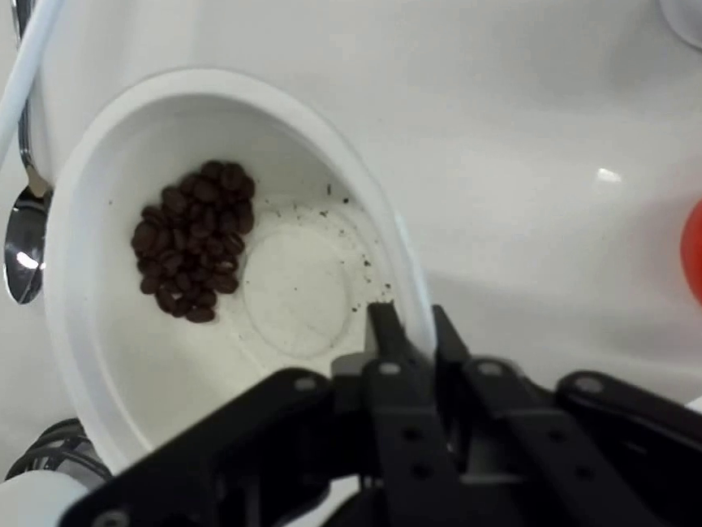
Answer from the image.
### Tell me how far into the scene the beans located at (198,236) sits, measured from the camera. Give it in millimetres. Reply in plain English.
Roughly 204 mm from the viewpoint.

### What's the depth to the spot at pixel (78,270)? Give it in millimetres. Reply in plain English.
201 mm or so.

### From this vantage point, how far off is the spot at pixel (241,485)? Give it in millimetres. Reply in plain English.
Depth: 97 mm.

